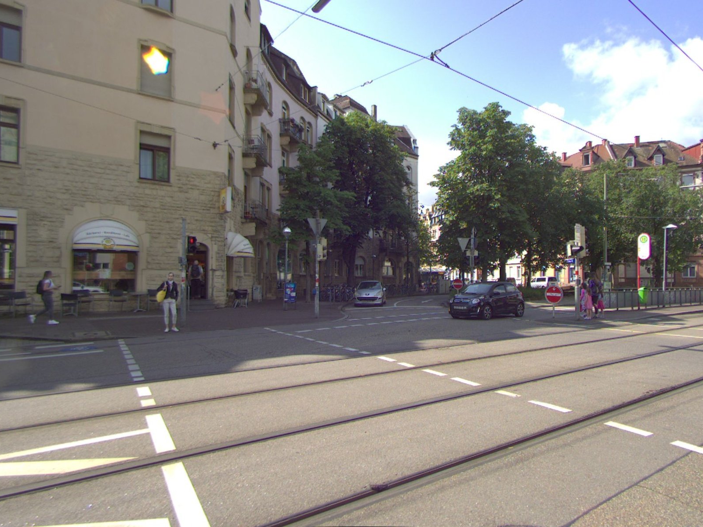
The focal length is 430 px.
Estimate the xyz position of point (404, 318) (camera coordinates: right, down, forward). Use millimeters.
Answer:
(1916, 1924, 15571)

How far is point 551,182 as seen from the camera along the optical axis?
36.1 metres

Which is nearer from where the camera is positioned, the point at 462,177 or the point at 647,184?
the point at 462,177

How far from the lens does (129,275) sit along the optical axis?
17.9 m

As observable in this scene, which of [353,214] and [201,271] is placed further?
[353,214]

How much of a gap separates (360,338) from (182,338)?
452 centimetres

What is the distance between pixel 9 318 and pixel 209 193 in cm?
847

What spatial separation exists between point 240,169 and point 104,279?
30.6ft

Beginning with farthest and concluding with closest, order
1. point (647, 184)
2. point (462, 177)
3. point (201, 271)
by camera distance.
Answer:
1. point (647, 184)
2. point (462, 177)
3. point (201, 271)

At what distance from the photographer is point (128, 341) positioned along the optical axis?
1055 cm

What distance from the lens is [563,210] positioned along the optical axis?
3273 cm

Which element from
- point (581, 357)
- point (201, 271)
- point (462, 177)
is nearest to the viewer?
point (581, 357)

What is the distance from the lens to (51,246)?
16.1 meters

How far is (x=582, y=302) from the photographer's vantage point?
16.0 metres

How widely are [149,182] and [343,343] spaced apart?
1252 cm

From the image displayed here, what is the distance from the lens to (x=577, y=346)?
29.8ft

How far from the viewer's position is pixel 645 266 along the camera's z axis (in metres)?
45.8

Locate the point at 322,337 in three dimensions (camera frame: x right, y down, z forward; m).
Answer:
(-0.71, 1.77, 10.68)

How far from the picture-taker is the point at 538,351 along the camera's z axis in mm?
8434

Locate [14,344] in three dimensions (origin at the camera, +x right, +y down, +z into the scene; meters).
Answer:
(-8.11, 1.88, 10.66)

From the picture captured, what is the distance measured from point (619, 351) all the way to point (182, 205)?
54.8ft

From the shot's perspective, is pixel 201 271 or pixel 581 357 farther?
pixel 201 271

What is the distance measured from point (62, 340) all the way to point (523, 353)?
439 inches
